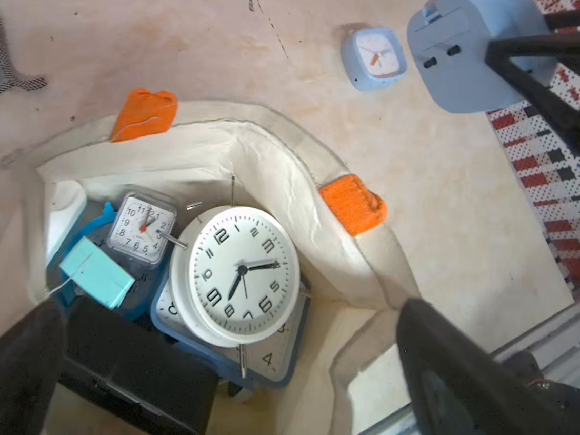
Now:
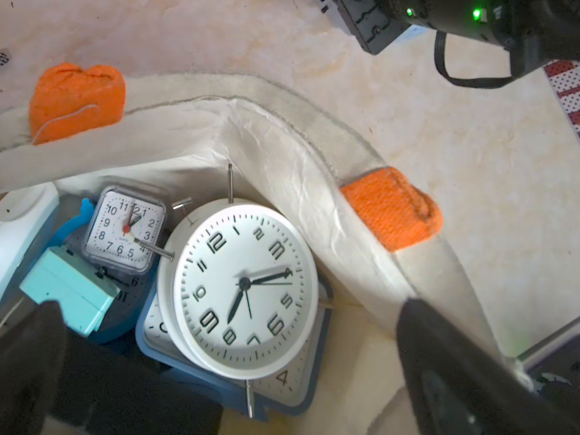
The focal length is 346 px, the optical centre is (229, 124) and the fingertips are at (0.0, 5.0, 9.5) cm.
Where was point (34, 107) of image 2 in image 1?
[121, 115]
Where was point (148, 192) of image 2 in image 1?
[161, 199]
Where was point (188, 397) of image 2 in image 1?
[192, 364]
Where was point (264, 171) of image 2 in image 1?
[262, 179]
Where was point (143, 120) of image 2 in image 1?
[180, 133]
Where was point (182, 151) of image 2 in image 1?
[197, 163]
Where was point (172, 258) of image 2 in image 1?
[186, 247]
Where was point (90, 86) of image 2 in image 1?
[157, 104]
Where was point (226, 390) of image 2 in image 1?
[221, 362]
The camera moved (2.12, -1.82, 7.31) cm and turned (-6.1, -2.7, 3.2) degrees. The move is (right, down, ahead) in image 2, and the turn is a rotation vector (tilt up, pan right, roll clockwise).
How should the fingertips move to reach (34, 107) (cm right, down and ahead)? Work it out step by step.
Same point in image 1: (121, 115)
Lens distortion: small
With the camera's turn undone = (121, 115) rotated by (6.1, 2.7, -3.2) degrees = (137, 84)
Shift in x = 137 - 34 = 103 px
Pixels from centre = 137 - 229 = -92 px
Depth = (focal length × move right - pixels from centre × move ahead) / shift = (346 × 2.12 - (-92) × 7.31) / 103 = (733.52 - (-672.52)) / 103 = 1406.04 / 103 = 13.7 cm
Right of the camera = (x - centre x) × depth / focal length = (34 - 229) × 13.7 / 346 = -7.7 cm
Down from the camera = (y - centre y) × depth / focal length = (107 - 124) × 13.7 / 346 = -0.7 cm
Offset = (right, down, depth) - fingertips = (-7.7, -0.7, 13.7) - (0.0, 5.0, 9.5) = (-7.7, -5.7, 4.2) cm
Would the fingertips close on that exact spot? no
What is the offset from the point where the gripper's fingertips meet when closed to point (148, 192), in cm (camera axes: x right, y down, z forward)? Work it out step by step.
Same point in image 1: (161, 199)
Lens distortion: small
With the camera's turn undone = (161, 199) rotated by (6.1, 2.7, -3.2) degrees = (182, 164)
Shift in x = 182 - 148 = 34 px
Pixels from centre = 182 - 229 = -47 px
Depth = (focal length × move right - pixels from centre × move ahead) / shift = (346 × 2.12 - (-47) × 7.31) / 34 = (733.52 - (-343.57)) / 34 = 1077.09 / 34 = 31.7 cm
Right of the camera ≈ -7.4 cm
Down from the camera ≈ 5.8 cm
Offset = (right, down, depth) - fingertips = (-7.4, 5.8, 31.7) - (0.0, 5.0, 9.5) = (-7.4, 0.8, 22.2) cm
Would the fingertips close on that exact spot? no
